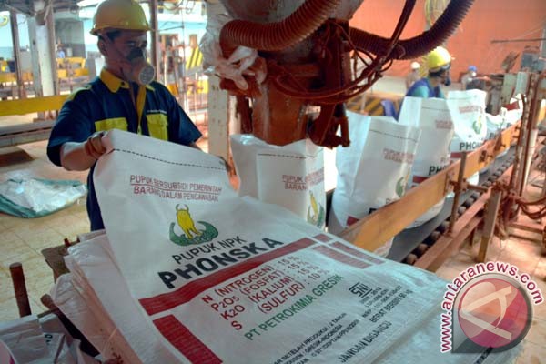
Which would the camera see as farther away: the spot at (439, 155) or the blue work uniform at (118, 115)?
spot at (439, 155)
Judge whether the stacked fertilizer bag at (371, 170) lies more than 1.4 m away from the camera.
Yes.
